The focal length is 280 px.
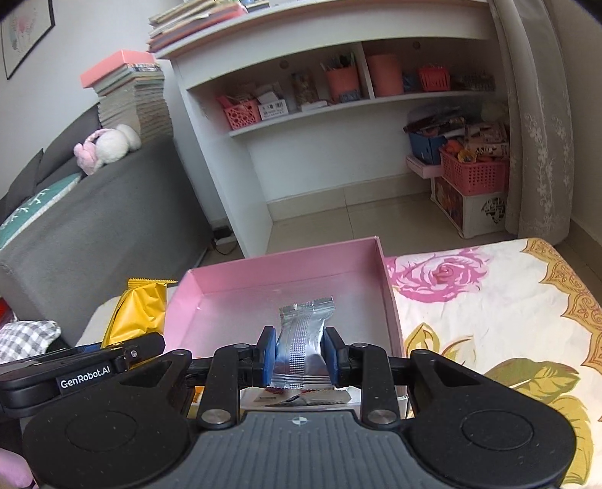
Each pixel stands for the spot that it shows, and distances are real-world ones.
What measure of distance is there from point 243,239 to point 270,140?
45.1cm

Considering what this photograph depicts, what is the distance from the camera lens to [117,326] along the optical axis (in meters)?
0.174

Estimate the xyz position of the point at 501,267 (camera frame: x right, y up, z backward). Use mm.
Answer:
(239, -23, -276)

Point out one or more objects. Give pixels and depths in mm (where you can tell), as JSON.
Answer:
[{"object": "yellow packet", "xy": [137, 313], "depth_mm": 194}, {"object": "small silver snack packet", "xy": [302, 336], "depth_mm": 132}, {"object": "floral cloth", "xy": [491, 309], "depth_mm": 235}, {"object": "pink box", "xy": [388, 297]}]

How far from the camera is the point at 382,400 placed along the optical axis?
2.32 inches

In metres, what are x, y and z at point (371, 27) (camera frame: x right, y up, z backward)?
(0.160, 0.506, -0.499)

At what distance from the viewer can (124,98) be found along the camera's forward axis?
0.700 m

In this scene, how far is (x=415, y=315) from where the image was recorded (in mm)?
261

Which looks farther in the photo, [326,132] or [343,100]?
[326,132]

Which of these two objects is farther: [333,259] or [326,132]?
[326,132]

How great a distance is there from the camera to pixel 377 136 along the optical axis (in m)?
1.037

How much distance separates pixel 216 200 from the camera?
1.146 m

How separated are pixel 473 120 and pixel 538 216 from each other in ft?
1.323

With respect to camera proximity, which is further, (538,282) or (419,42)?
(419,42)

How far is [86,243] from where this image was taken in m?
0.517

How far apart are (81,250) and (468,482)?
0.706 metres

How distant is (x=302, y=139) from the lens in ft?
3.461

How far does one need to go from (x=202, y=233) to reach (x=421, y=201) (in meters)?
0.899
